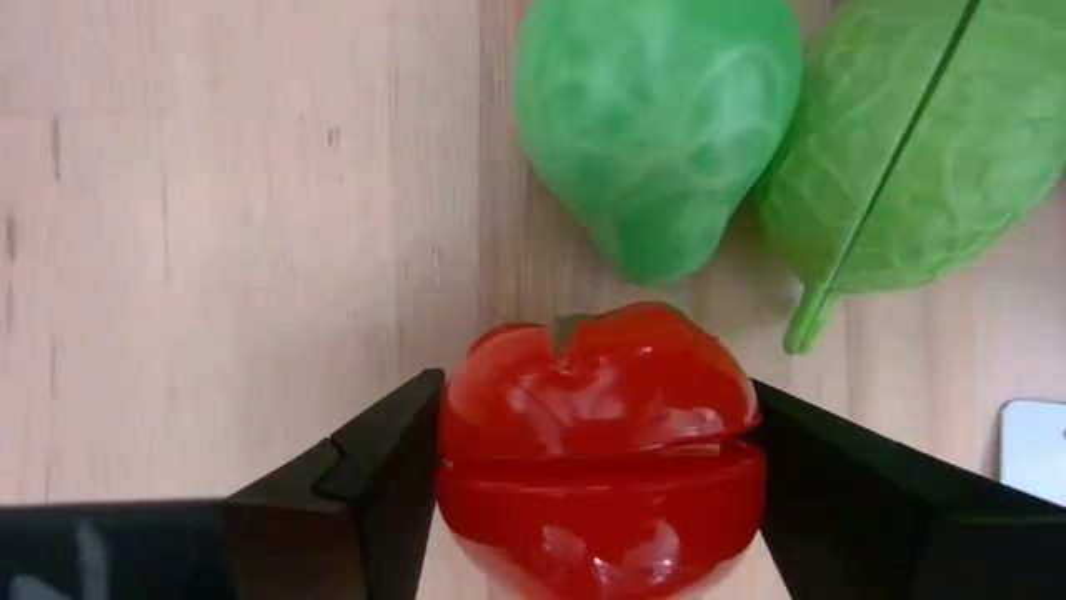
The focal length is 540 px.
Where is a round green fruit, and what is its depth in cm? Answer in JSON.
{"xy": [658, 124], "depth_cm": 8.3}
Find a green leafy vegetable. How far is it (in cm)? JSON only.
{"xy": [900, 152], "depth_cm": 9.0}
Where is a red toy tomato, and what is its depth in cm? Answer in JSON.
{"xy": [600, 435], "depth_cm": 7.7}
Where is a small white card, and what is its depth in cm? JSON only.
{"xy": [1033, 450], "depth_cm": 13.6}
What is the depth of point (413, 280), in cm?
12.5
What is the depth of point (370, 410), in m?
0.083
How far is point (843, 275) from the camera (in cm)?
10.0
